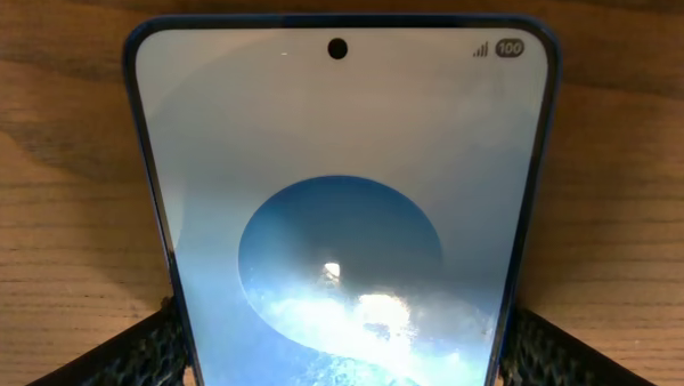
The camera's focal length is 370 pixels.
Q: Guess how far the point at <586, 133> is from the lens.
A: 2.9 inches
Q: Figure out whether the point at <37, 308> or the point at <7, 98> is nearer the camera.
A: the point at <7, 98>
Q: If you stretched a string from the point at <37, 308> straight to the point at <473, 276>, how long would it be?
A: 4.3 inches
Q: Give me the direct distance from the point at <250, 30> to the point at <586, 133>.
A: 2.7 inches
